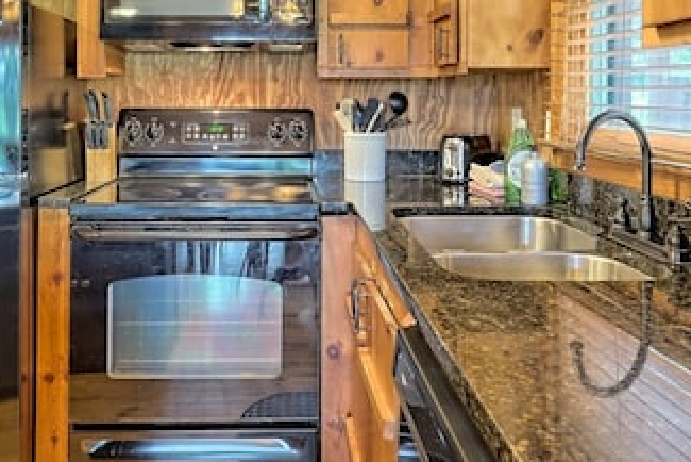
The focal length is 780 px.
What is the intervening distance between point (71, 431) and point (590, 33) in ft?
6.44

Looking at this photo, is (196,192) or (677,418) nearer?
(677,418)

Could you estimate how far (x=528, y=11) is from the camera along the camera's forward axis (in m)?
2.46

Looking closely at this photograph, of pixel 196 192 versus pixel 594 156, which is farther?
pixel 196 192

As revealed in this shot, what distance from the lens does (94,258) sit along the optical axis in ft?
7.84

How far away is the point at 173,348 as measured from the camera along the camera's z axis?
2.43 m

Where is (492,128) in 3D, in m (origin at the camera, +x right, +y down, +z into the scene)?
(0.59, -0.41, 3.14)

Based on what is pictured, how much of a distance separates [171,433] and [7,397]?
0.50 meters

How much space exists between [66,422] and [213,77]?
1360mm

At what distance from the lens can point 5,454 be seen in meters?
2.42

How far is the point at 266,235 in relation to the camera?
239 centimetres

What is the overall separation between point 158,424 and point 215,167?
1020mm

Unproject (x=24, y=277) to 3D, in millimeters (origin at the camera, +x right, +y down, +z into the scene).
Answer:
(-968, 136, 2391)

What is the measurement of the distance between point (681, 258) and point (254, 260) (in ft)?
4.16

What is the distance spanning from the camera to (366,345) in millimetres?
2117

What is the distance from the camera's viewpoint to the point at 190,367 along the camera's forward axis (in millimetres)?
2438

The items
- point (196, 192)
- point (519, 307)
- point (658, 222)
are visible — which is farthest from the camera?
point (196, 192)

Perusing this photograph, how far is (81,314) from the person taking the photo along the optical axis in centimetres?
241

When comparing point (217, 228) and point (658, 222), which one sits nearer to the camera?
point (658, 222)

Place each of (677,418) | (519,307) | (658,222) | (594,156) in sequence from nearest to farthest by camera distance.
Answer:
(677,418) < (519,307) < (658,222) < (594,156)

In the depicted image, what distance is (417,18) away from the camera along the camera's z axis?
111 inches

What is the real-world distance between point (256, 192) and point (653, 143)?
1.28m

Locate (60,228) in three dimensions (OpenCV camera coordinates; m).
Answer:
(-0.88, -0.01, 2.43)
